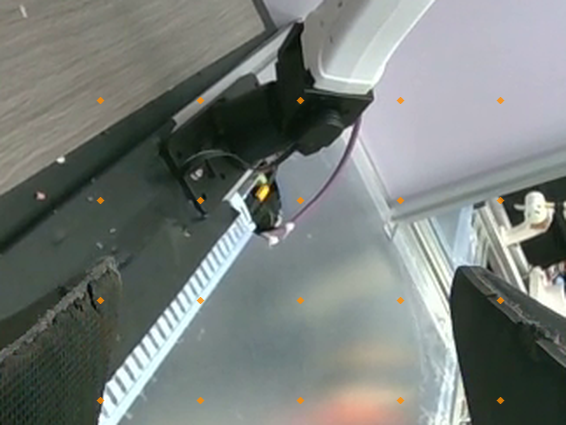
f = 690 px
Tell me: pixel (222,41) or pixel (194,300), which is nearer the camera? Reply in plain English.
Pixel (194,300) is closer.

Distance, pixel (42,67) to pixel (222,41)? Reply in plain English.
The distance is about 26.3 cm.

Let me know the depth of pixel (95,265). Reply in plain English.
45.8 cm, roughly.

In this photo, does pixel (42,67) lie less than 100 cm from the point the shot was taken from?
yes

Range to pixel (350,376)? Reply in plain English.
About 72.0 cm.

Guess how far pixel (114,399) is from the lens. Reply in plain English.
Estimated at 43.9 cm.

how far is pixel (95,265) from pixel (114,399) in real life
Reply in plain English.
Around 8.7 cm.

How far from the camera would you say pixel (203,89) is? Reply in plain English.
It's about 64.1 cm away.

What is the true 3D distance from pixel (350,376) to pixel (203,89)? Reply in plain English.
Around 33.0 cm, point to point.

